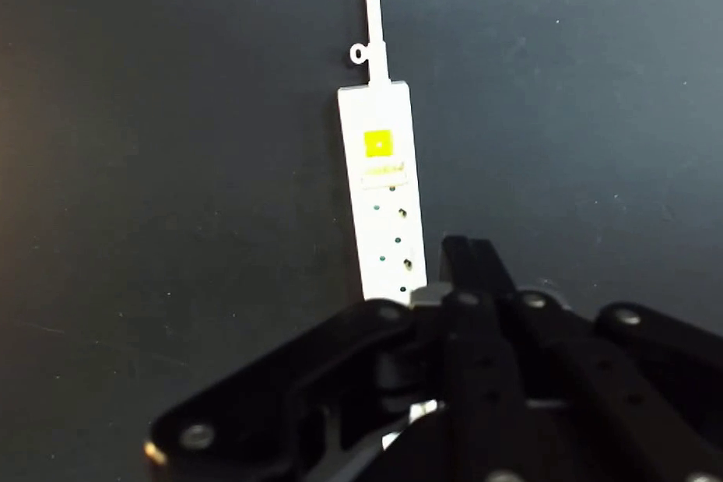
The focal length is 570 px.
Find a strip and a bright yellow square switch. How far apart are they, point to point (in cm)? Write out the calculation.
Strip: pixel (382, 230), depth ≈ 45.5 cm
Bright yellow square switch: pixel (378, 143), depth ≈ 43.7 cm
Difference in the image plane ≈ 6.7 cm
Depth difference = 45.5 − 43.7 = 1.8 cm
Distance = √(difference in the image plane² + depth difference²) = √(6.7² + 1.8²) = 6.9 cm
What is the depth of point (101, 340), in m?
0.485
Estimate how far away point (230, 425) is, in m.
0.087
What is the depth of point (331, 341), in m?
0.109
